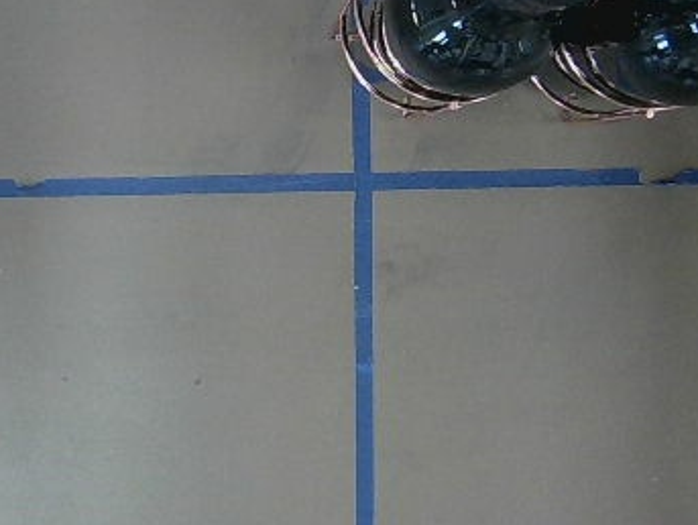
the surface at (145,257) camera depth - 51.0 cm
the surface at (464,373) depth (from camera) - 53.4 cm
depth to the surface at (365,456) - 53.3 cm
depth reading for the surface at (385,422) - 53.2 cm
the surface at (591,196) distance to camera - 53.1 cm
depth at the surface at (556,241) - 53.1 cm
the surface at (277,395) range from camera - 52.5 cm
